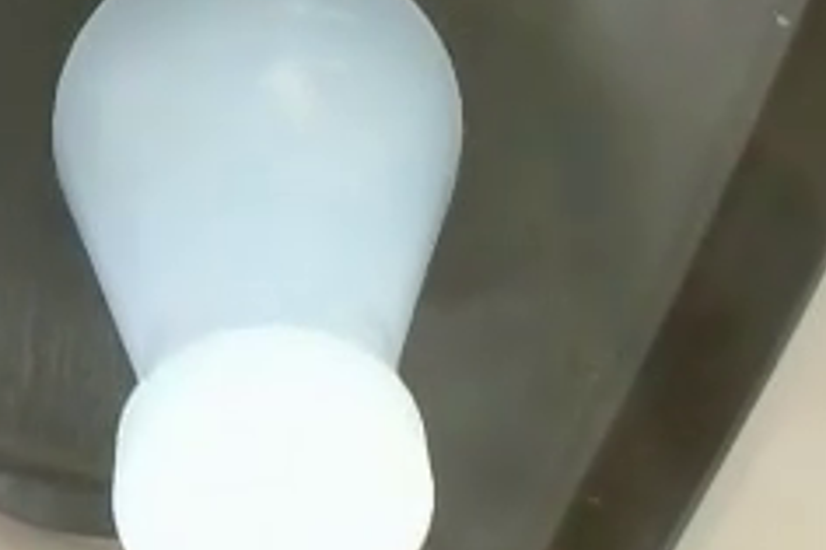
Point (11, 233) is 0.0 in above the work surface.
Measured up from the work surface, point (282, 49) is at 2.0 in.
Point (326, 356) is 5.4 in above the work surface.
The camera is 10.4 in above the work surface.
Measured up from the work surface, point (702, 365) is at 0.7 in.
